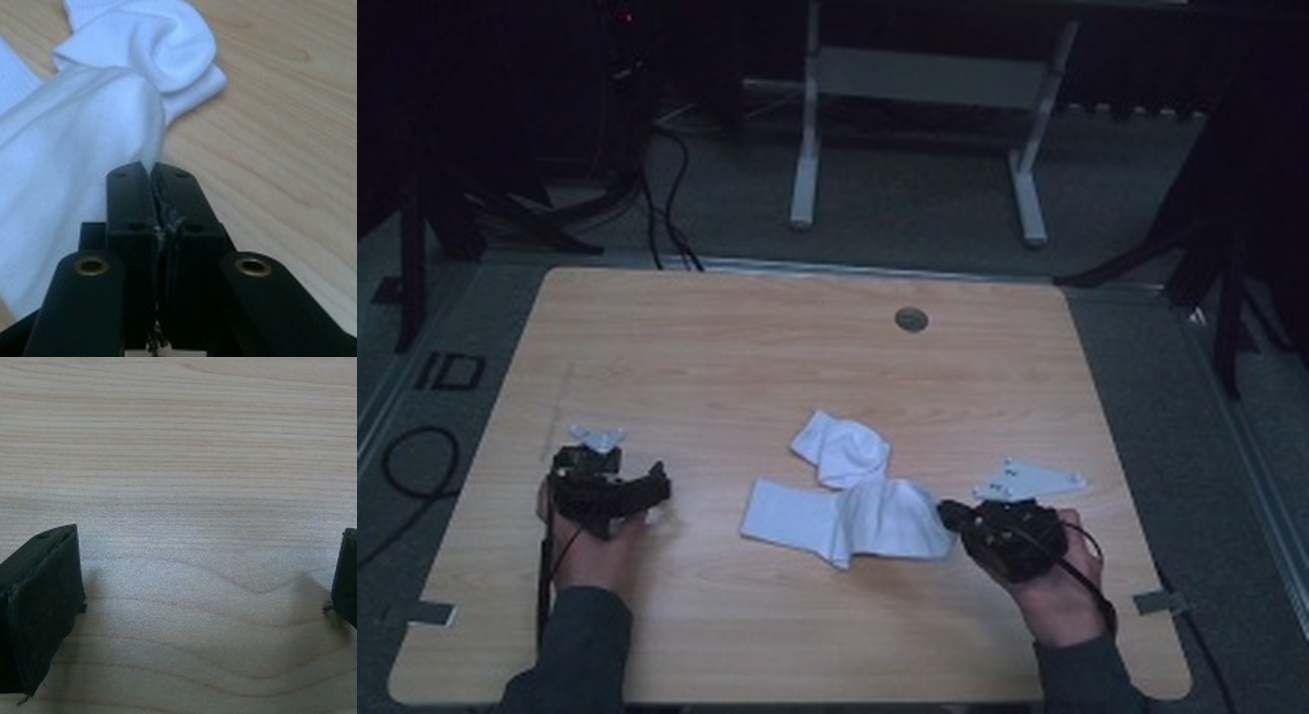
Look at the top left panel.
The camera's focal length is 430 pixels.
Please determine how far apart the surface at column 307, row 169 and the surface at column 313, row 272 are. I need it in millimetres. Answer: 57 mm
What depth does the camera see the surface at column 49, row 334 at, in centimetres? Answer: 5.5 cm
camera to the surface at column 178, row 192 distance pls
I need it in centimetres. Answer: 9.5 cm
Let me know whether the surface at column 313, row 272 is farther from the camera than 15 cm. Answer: Yes
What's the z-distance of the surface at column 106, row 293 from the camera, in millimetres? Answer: 65 mm
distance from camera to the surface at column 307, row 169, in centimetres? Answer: 24.0 cm
